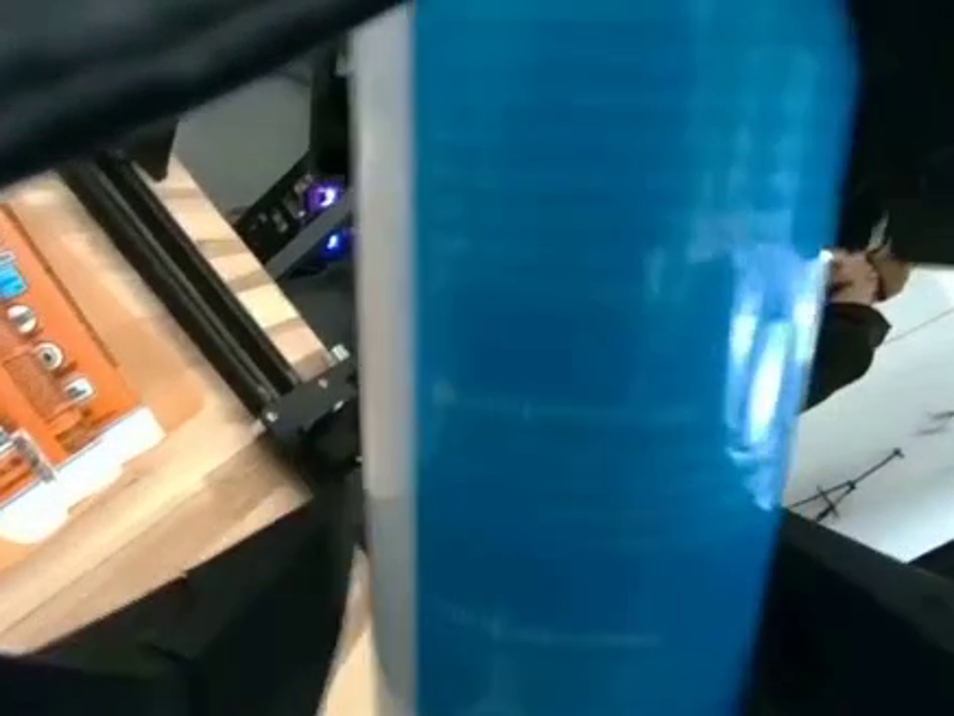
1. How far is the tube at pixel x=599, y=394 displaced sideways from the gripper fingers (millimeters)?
right 1
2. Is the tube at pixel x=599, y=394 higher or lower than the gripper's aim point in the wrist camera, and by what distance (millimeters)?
up 35
